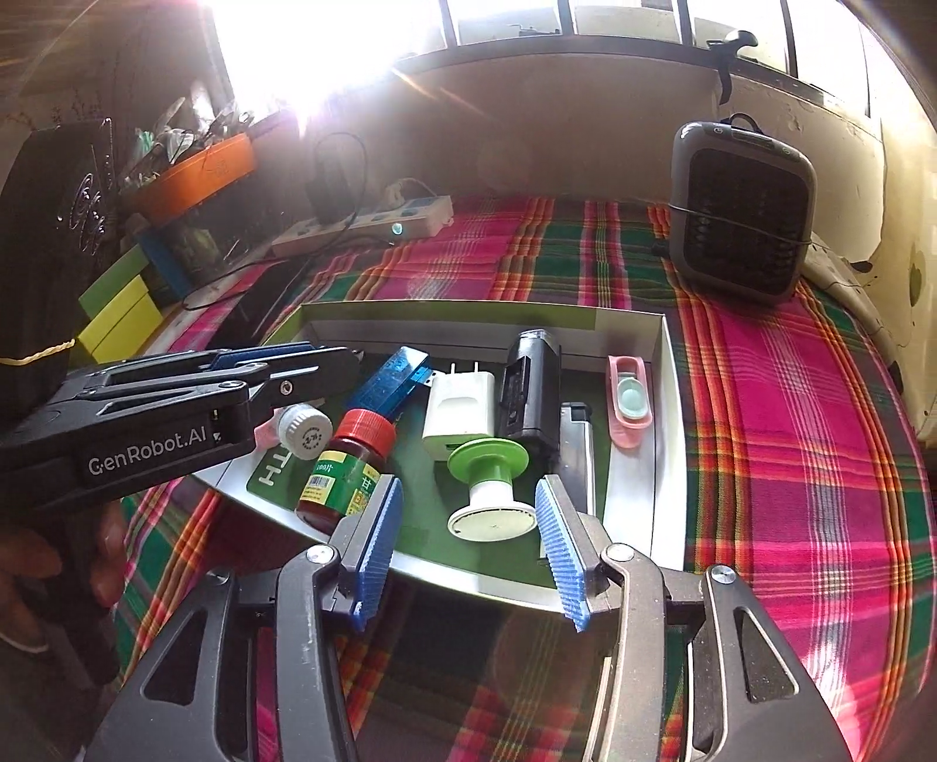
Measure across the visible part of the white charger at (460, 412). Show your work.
True span ≈ 3.2 cm
Edges: (426, 412), (494, 412)
Span in pixels = 494 − 426 = 68 px
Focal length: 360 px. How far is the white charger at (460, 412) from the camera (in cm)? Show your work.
Distance = focal length × true span ÷ span in pixels = 360 × 3.2 ÷ 68 = 16.9 cm
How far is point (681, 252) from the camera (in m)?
0.23
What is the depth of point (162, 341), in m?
0.38
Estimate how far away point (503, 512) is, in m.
0.12
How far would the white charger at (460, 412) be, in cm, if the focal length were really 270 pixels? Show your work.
Distance = focal length × true span ÷ span in pixels = 270 × 3.2 ÷ 68 = 12.7 cm
